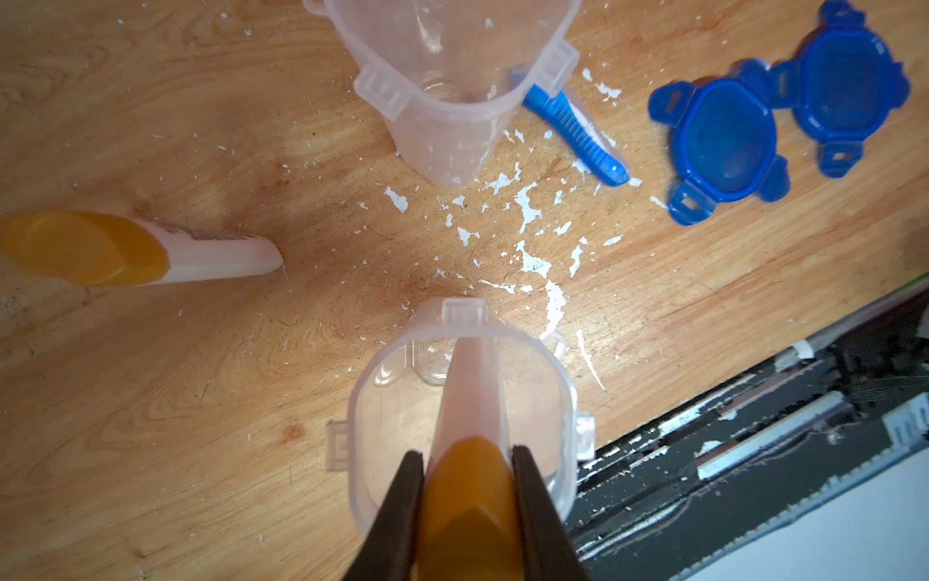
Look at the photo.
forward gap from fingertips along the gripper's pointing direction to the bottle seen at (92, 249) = 4 centimeters
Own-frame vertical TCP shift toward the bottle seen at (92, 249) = up
